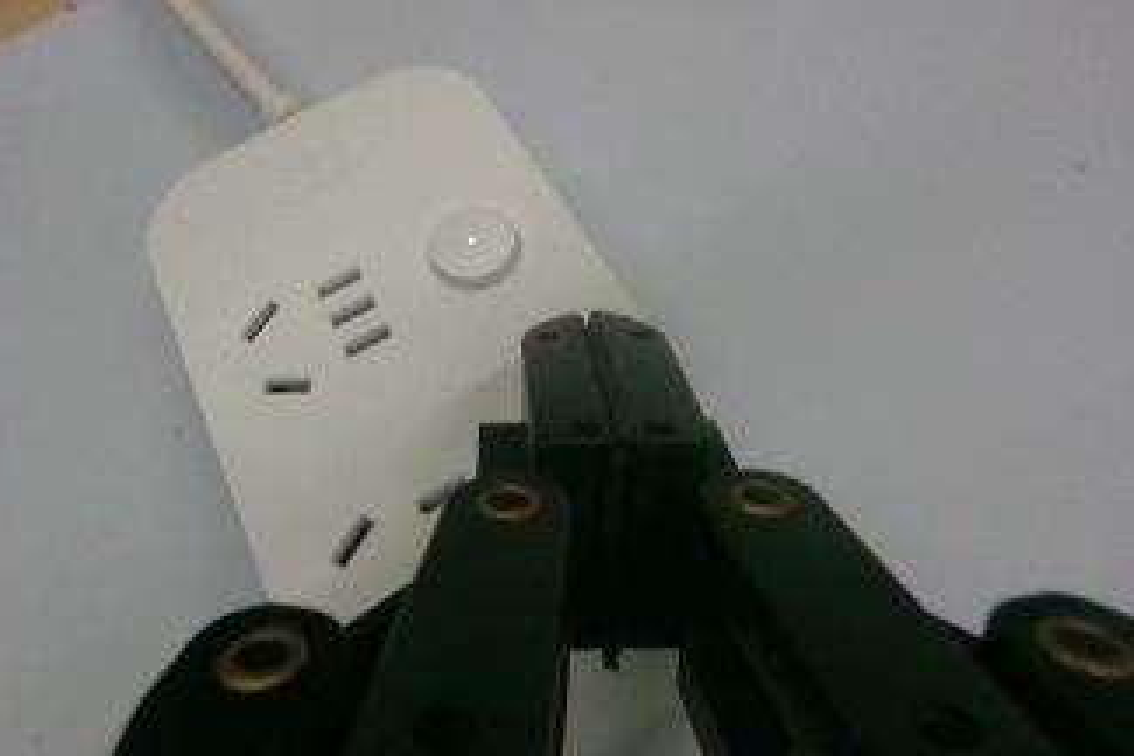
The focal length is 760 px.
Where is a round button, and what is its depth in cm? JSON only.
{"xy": [474, 250], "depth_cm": 12.3}
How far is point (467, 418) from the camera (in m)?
0.11
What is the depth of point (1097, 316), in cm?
14.0
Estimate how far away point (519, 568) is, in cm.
6.7
